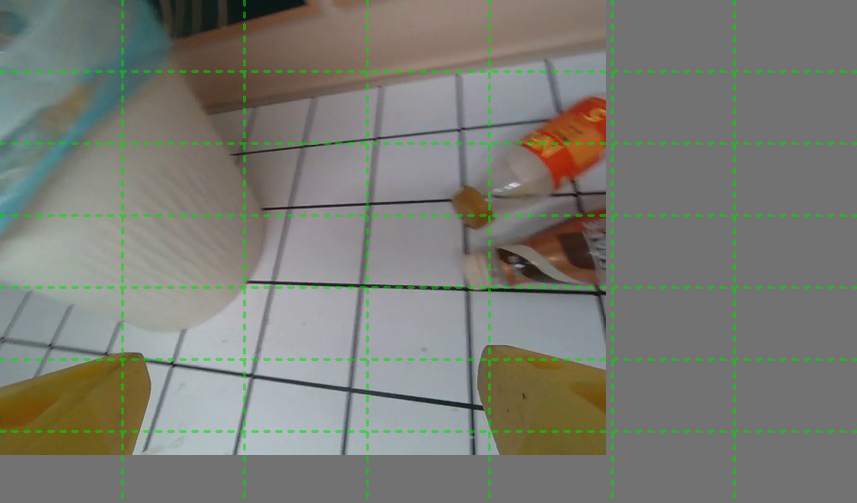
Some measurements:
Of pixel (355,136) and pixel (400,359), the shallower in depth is pixel (400,359).
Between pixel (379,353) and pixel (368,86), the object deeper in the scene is pixel (368,86).
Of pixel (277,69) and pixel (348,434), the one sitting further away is pixel (277,69).
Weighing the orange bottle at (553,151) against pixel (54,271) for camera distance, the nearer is pixel (54,271).
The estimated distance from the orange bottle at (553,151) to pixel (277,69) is 40 centimetres.
